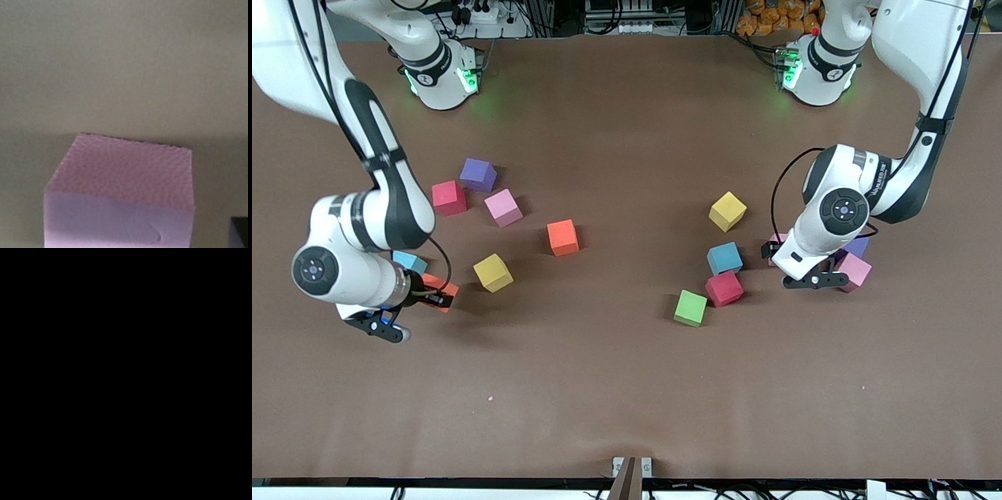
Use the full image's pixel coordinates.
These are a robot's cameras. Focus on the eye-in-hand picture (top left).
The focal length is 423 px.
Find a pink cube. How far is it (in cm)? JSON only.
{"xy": [120, 233], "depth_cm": 17.0}
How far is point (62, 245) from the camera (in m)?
0.175
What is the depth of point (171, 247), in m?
0.169
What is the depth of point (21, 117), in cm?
22.9
